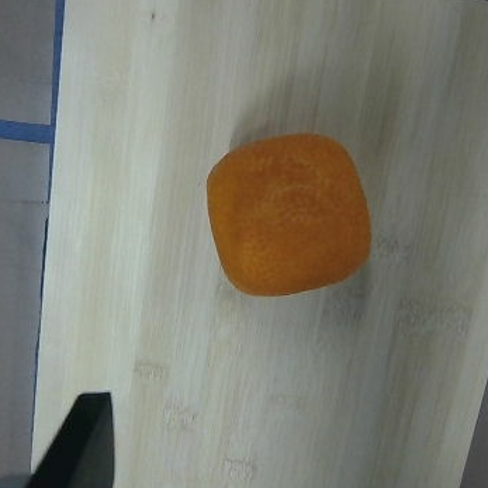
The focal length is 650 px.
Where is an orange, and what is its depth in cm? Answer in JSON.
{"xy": [289, 210], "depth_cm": 26.5}
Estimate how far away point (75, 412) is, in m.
0.136
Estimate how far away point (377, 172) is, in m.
0.327
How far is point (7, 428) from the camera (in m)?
0.386
